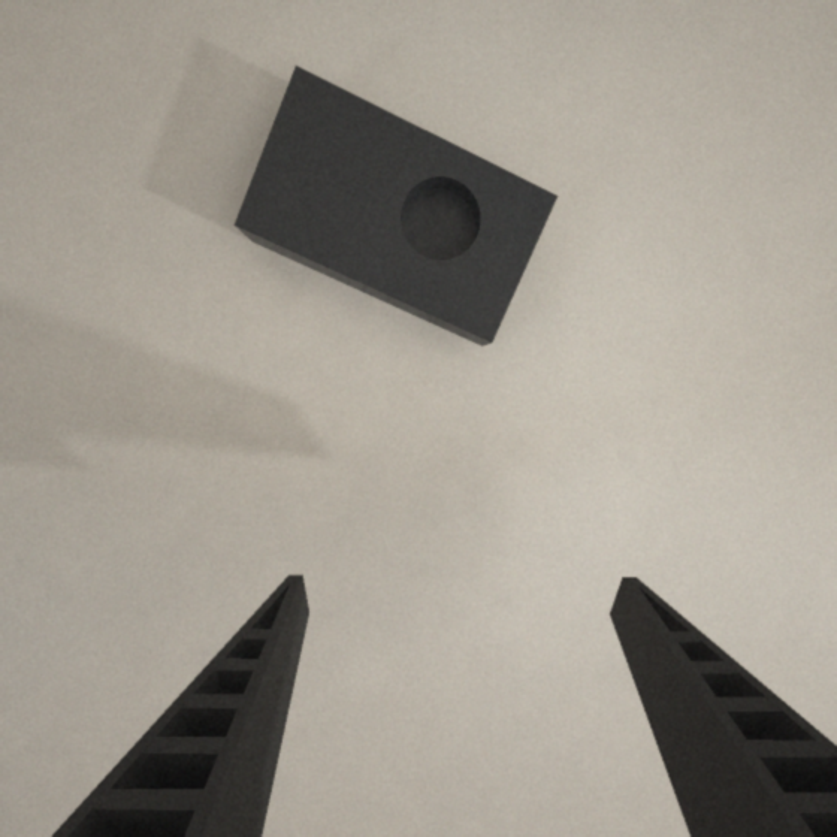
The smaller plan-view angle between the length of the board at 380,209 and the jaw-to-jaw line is 23°.
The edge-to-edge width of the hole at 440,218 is 20 mm.
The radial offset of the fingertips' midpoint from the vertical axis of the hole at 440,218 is 88 mm.
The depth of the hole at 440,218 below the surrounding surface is 7 mm.
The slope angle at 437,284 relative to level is 0°.
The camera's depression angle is 83°.
